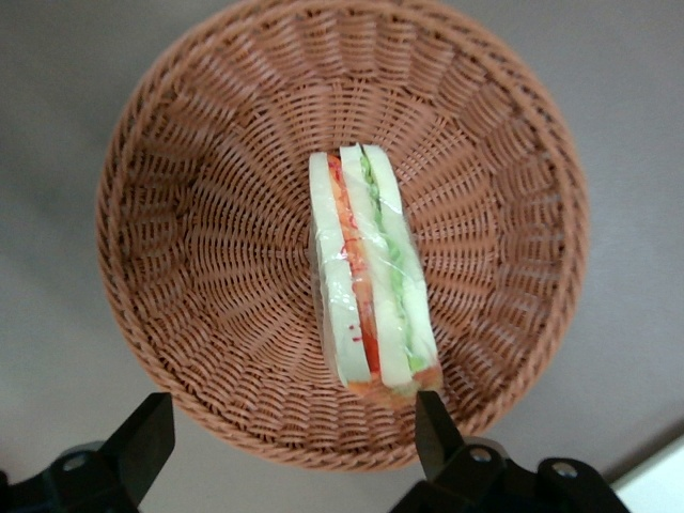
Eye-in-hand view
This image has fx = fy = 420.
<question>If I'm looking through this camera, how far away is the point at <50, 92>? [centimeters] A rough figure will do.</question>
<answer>about 29 centimeters</answer>
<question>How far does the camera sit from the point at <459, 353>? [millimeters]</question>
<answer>about 294 millimeters</answer>
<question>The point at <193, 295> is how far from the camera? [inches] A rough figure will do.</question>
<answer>about 12 inches</answer>
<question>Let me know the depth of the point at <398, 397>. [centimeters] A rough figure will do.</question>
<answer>about 19 centimeters</answer>
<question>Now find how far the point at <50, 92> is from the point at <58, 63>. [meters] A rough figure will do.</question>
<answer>about 0.02 meters</answer>
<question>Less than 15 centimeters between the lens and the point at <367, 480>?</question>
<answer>no</answer>
